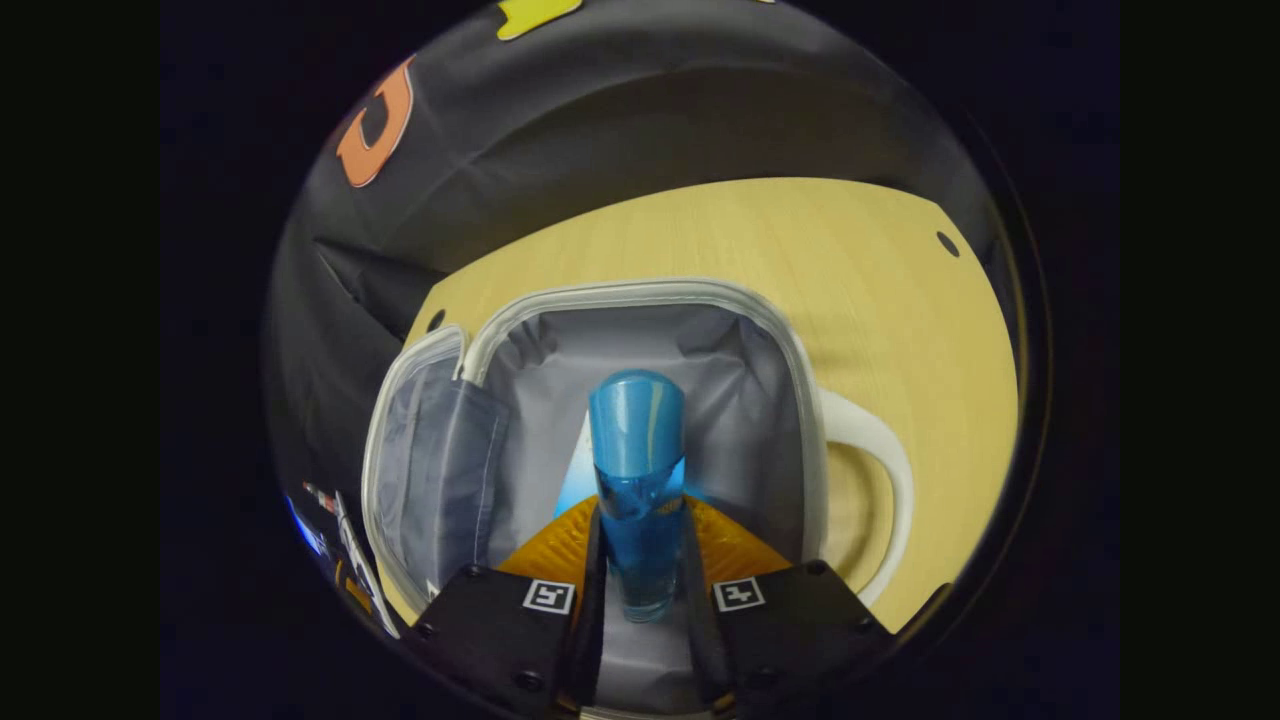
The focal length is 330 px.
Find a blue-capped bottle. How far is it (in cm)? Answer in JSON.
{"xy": [633, 521], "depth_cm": 11.5}
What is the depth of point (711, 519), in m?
0.12
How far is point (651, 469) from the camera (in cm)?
11.2
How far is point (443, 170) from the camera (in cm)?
33.0
